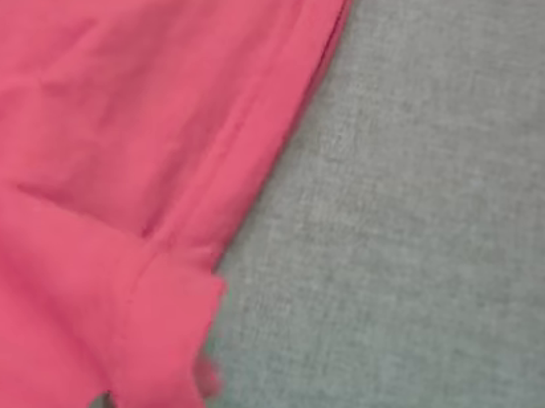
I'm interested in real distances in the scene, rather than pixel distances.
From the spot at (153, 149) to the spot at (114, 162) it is one centimetre.
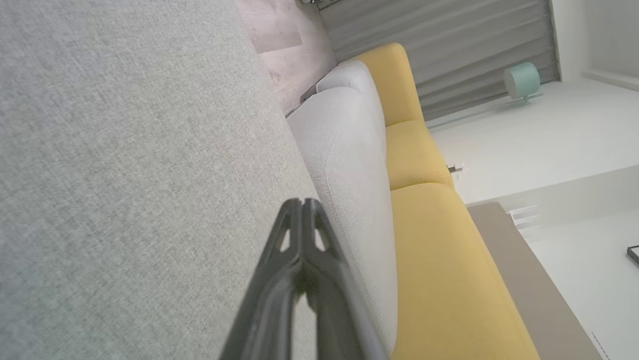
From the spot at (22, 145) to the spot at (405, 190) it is one hundred seventy-two centimetres.
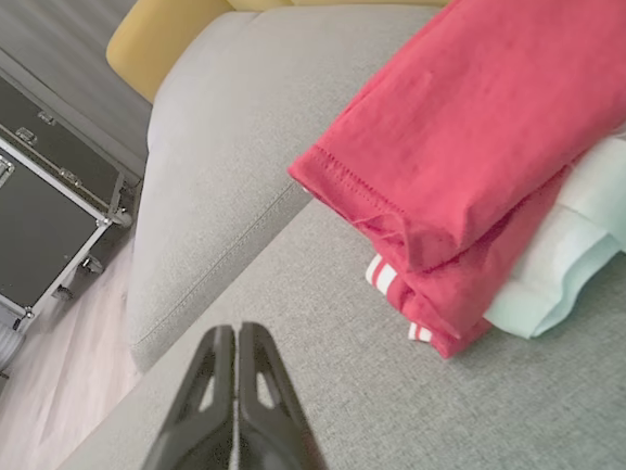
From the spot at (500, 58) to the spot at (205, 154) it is sixty-five centimetres.
